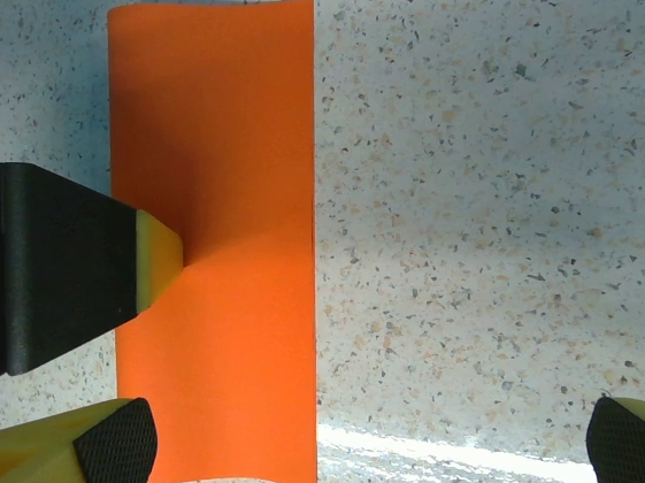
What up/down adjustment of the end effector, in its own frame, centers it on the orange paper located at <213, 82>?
It's 53 millimeters up in the gripper's frame.
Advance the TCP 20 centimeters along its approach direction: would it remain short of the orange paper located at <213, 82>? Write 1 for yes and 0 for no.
0
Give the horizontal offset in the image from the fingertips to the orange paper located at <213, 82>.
Just about 67 millimeters left.
